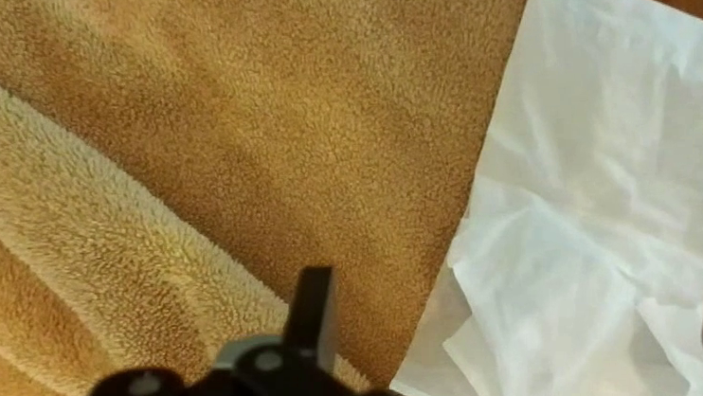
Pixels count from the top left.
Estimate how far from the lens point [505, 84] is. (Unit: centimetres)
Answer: 29.8
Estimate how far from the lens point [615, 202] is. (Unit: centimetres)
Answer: 28.9
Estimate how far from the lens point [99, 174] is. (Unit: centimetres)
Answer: 30.0
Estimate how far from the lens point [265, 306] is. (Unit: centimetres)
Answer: 30.0
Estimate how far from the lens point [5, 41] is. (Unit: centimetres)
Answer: 32.0
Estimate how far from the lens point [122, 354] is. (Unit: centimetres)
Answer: 30.2
